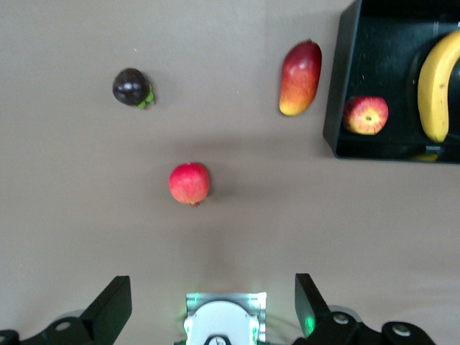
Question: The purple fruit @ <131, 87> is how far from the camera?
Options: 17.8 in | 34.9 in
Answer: 17.8 in

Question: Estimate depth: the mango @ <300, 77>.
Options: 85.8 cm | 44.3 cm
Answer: 44.3 cm

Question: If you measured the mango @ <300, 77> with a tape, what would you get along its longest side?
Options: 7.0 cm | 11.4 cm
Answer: 11.4 cm

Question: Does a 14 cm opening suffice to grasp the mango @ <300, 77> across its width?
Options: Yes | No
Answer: Yes

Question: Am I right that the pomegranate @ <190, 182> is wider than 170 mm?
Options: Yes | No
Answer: No

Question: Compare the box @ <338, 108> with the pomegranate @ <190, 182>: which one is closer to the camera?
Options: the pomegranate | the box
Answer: the box

